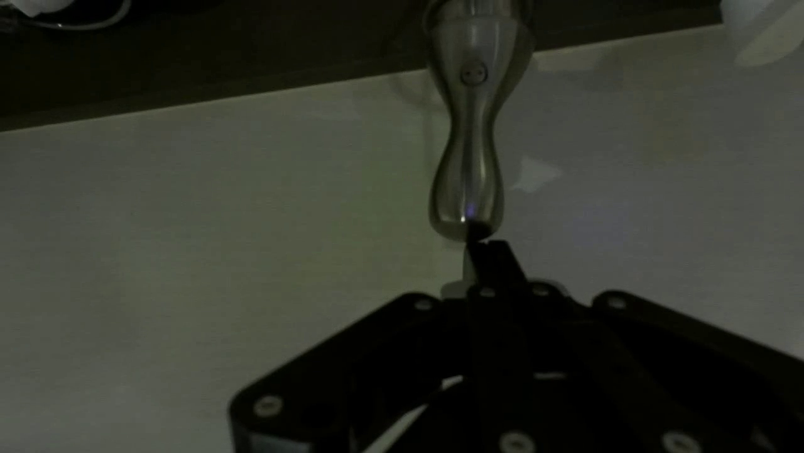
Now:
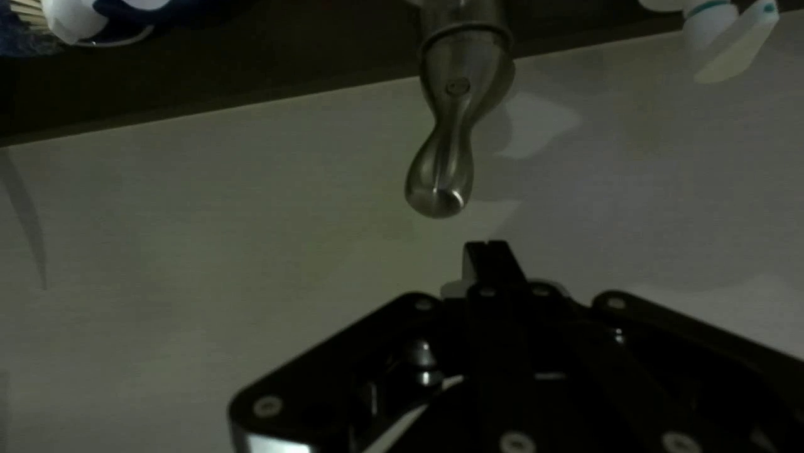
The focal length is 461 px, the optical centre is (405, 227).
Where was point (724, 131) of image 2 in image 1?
[754, 134]
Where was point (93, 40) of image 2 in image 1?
[58, 21]
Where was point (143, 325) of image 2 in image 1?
[93, 343]
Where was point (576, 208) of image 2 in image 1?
[592, 216]
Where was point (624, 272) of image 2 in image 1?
[647, 288]
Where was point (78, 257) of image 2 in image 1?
[25, 263]
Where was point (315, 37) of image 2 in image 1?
[305, 26]
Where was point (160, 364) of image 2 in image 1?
[110, 389]
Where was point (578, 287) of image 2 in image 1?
hidden
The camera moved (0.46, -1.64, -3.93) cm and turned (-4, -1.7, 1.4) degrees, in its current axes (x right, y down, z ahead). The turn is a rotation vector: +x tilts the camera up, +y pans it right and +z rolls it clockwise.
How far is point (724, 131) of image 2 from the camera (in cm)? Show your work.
Match in image 1: (754, 134)
Lens distortion: small
With the camera's turn undone = (754, 134) rotated by (4, 1.7, -1.4) degrees = (780, 88)
Parallax in x = 780 - 724 = 56 px
Pixels from centre = 780 - 405 = 375 px
Depth = (focal length × move right - pixels from centre × move ahead) / parallax = (461 × 0.46 - 375 × (-3.93)) / 56 = (212.06 - (-1473.75)) / 56 = 1685.81 / 56 = 30.1 cm
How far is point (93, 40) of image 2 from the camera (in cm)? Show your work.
Match in image 1: (58, 21)
Lens distortion: small
With the camera's turn undone = (58, 21) rotated by (4, 1.7, -1.4) degrees = (63, -5)
Parallax in y = -5 - 40 = -45 px
Pixels from centre = -5 - 227 = -232 px
Depth = (focal length × move down - pixels from centre × move ahead) / parallax = (461 × (-1.64) - (-232) × (-3.93)) / (-45) = (-756.04 - 911.76) / (-45) = -1667.8 / (-45) = 37.1 cm
